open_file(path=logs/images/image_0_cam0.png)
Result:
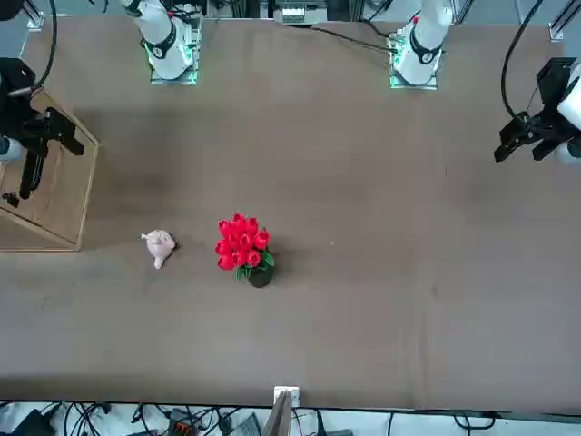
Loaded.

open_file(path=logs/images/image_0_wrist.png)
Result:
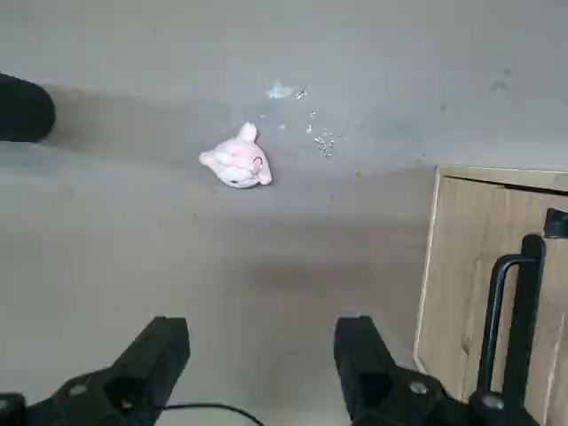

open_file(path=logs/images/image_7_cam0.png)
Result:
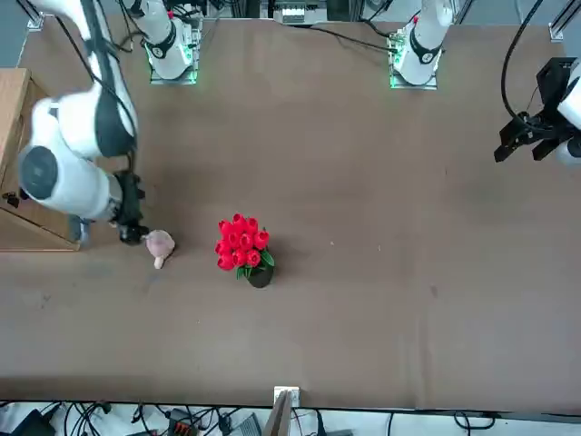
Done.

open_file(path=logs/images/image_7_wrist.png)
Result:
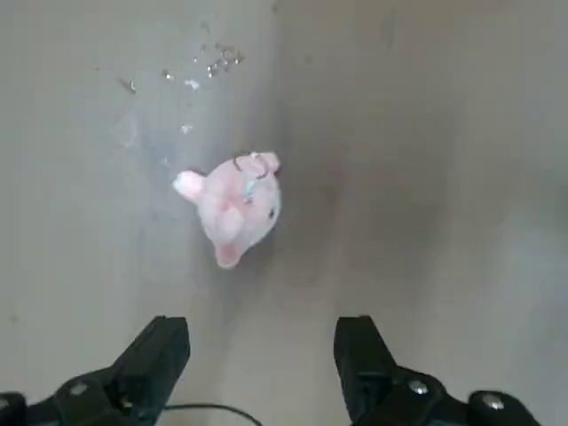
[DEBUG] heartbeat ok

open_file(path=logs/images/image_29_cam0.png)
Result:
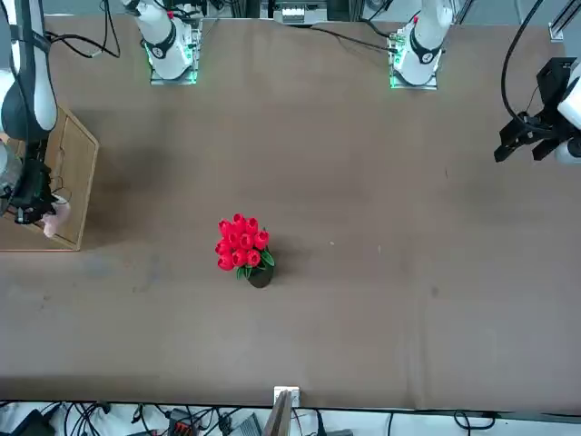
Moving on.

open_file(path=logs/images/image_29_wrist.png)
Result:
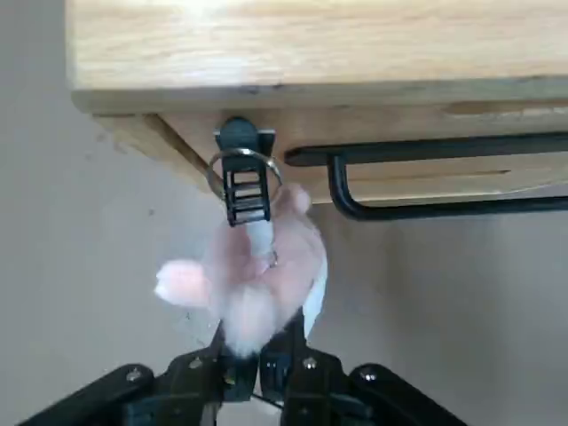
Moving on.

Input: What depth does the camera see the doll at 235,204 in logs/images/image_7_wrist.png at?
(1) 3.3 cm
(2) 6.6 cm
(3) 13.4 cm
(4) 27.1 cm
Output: (4) 27.1 cm
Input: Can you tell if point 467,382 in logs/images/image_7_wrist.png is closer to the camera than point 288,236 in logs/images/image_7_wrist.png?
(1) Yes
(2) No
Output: (2) No
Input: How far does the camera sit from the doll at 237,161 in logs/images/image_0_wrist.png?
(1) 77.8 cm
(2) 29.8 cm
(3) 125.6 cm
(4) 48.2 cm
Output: (4) 48.2 cm
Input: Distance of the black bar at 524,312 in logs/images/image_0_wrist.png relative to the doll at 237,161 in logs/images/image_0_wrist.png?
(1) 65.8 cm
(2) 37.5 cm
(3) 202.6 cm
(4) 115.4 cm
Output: (2) 37.5 cm
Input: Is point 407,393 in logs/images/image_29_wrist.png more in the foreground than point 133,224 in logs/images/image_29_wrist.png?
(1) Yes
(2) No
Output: (1) Yes
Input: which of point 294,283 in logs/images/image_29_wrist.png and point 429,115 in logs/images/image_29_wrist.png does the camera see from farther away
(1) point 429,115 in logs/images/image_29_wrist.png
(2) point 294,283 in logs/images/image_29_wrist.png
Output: (2) point 294,283 in logs/images/image_29_wrist.png
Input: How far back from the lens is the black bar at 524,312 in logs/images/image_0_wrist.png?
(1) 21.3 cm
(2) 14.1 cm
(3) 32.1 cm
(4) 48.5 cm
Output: (3) 32.1 cm
